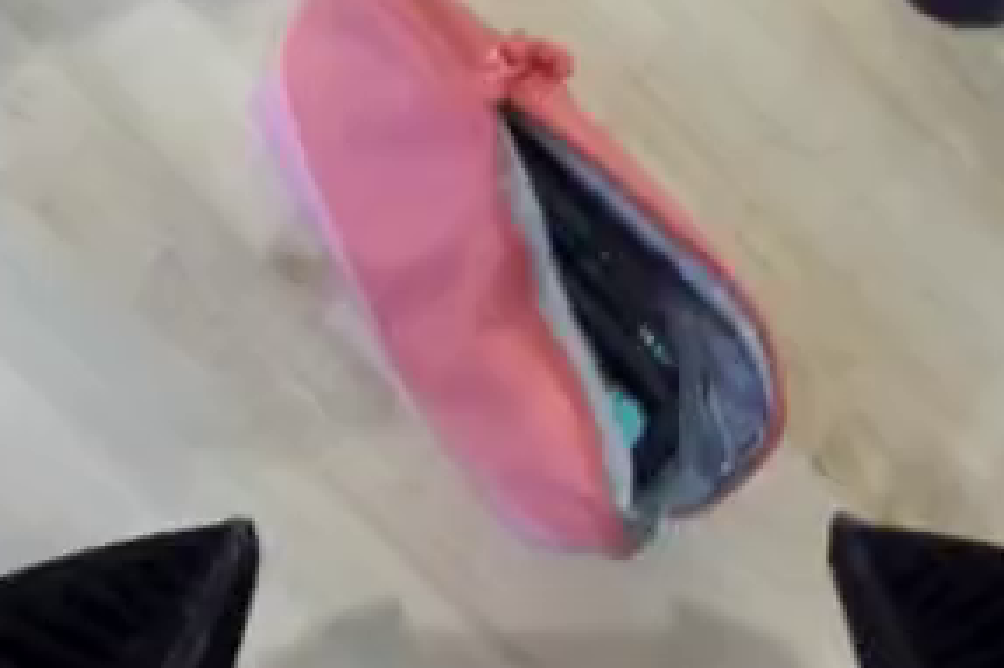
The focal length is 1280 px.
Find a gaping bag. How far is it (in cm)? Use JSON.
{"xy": [442, 253], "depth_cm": 42.4}
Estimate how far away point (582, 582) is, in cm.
48.3
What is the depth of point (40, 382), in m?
0.463
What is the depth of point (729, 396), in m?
0.438
